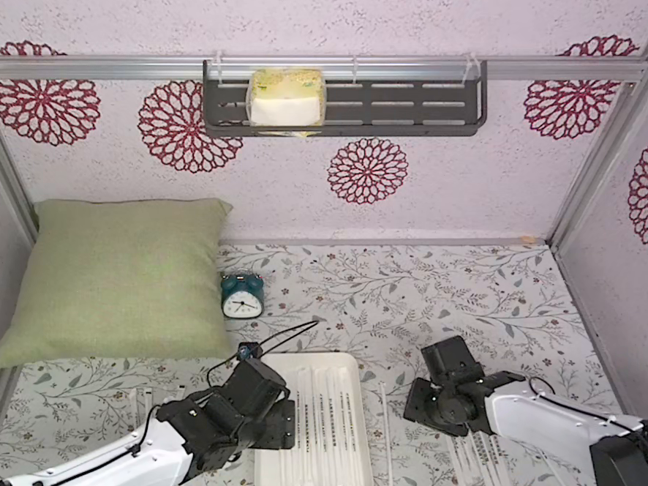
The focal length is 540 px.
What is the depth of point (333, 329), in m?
1.092
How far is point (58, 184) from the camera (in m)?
1.151
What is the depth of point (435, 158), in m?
1.131
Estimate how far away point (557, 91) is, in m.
1.022
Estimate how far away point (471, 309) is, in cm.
112.9
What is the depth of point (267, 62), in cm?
95.0
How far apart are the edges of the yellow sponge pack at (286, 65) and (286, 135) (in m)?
0.114
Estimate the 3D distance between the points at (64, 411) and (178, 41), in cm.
67.8
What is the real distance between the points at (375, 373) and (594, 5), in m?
0.724
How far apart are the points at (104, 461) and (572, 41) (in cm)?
100.6
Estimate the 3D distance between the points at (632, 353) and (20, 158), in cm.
125.6
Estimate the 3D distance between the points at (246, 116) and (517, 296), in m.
0.680
